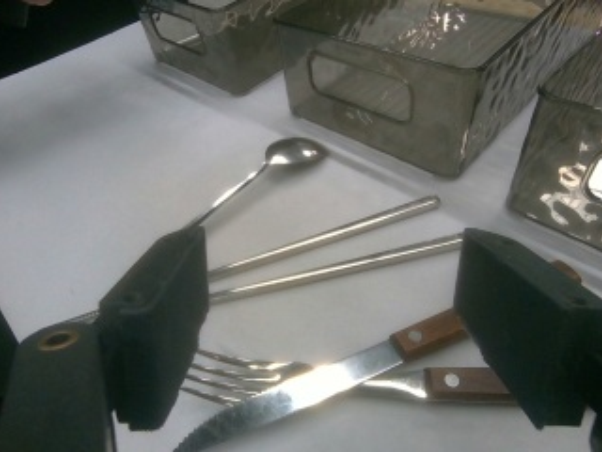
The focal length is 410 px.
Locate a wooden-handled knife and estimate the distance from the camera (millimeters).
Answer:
(320, 383), 179 millimeters

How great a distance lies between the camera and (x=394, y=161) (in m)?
0.286

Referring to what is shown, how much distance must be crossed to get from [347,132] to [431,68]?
9.1cm

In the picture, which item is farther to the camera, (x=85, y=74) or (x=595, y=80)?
(x=85, y=74)

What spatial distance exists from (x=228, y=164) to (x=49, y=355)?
0.253 m

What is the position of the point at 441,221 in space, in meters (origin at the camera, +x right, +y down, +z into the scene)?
(0.083, -0.003, 0.244)

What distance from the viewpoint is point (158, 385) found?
7.0 centimetres

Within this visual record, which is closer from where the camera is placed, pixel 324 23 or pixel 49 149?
pixel 324 23

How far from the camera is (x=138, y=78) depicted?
0.419m

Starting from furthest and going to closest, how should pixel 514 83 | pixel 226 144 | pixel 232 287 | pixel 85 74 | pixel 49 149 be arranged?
pixel 85 74, pixel 49 149, pixel 226 144, pixel 514 83, pixel 232 287

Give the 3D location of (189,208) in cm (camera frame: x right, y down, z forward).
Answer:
(-7.7, -1.2, 27.8)

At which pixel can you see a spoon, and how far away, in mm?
(296,153), 292 mm

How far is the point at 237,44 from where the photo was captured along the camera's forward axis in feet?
1.119

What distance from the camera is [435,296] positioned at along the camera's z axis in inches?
8.29

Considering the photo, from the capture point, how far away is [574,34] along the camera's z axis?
0.314 metres

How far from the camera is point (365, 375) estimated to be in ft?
0.588

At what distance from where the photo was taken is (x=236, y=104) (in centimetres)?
36.1

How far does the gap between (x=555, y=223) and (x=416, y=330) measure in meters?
0.105

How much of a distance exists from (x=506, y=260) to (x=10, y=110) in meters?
0.481
